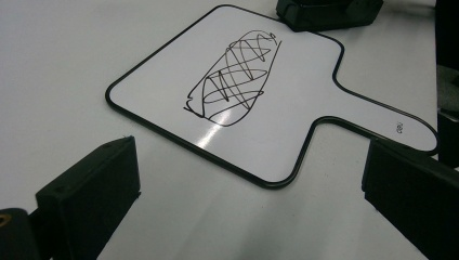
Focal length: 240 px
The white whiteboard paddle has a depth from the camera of 20.1 cm.
